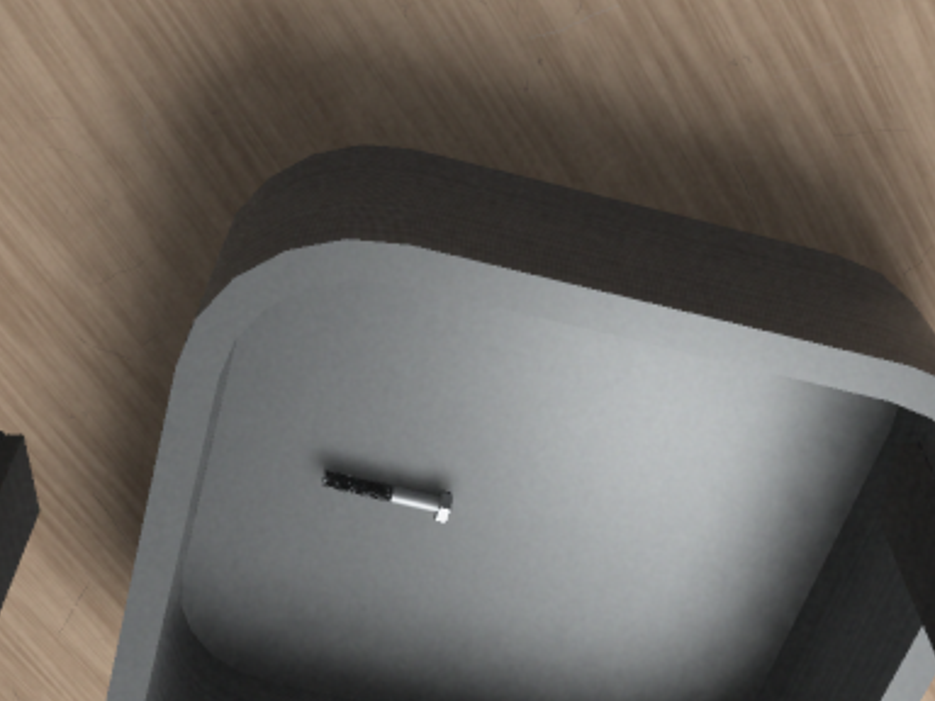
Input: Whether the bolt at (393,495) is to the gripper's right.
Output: no
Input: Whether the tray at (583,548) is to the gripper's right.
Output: yes
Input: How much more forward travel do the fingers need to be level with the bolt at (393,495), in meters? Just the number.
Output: 0.098
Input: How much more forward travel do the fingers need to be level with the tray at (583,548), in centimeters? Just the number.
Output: 10.1
